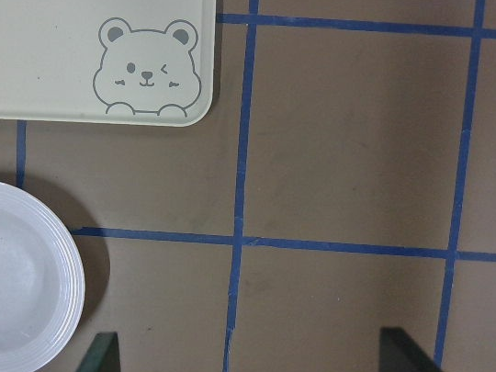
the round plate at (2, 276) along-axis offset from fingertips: 309 mm
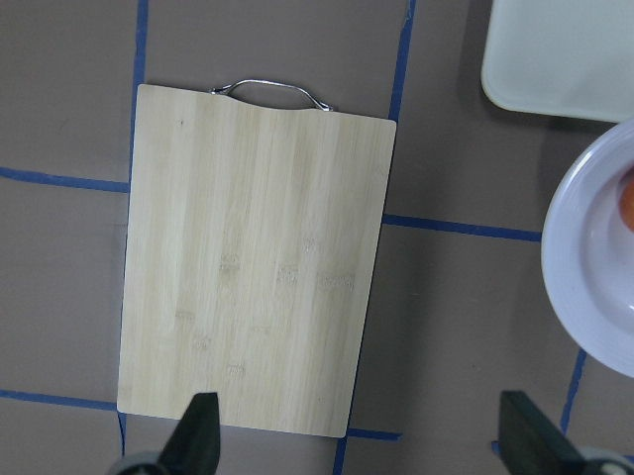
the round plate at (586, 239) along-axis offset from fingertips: 287 mm
